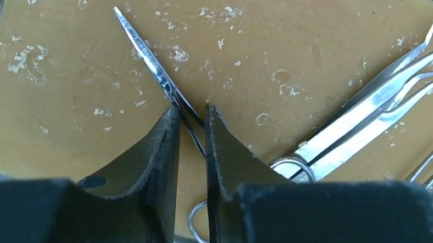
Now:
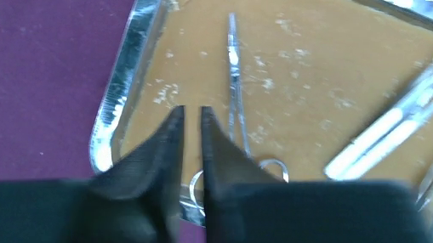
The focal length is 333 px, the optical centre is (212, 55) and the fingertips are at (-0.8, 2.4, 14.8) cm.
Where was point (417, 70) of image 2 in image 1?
[396, 50]
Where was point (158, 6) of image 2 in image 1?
out of view
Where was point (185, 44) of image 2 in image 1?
out of view
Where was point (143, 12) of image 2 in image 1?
out of view
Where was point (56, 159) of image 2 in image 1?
out of view
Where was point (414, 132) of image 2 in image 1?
[381, 136]
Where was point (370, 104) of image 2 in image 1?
[326, 94]
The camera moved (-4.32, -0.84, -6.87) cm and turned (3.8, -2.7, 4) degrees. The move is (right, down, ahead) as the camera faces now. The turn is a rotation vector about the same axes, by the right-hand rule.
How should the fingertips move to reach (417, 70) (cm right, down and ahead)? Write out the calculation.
Match in image 1: (396, 50)
Lens distortion: small
Without the rotation = (396, 50) rotated by (-3.8, 2.7, -4) degrees = (417, 59)
Parallax in y = 59 - 70 = -11 px
Pixels from centre = 59 - 55 = 4 px
Depth = (focal length * move down - pixels from centre * move ahead) / parallax = (333 * (-0.84) - 4 * (-6.87)) / (-11) = (-279.72 - (-27.48)) / (-11) = -252.24 / (-11) = 22.9 cm
Right of the camera: about 14.3 cm
Down from the camera: about 1.0 cm
From the fingertips = (right, down, depth) - fingertips = (14.3, 1.0, 22.9) - (-0.8, 2.4, 14.8) = (15.1, -1.4, 8.1) cm
Between the fingers? no
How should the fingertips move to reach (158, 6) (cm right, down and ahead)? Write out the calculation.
Match in image 1: out of view, so can't triangulate
Depth: about 19.8 cm
Right of the camera = (x - centre x) * depth / focal length = (158 - 212) * 19.8 / 333 = -3.2 cm
Down from the camera = (y - centre y) * depth / focal length = (6 - 55) * 19.8 / 333 = -2.9 cm
From the fingertips = (right, down, depth) - fingertips = (-3.2, -2.9, 19.8) - (-0.8, 2.4, 14.8) = (-2.4, -5.3, 5.0) cm
Between the fingers? no
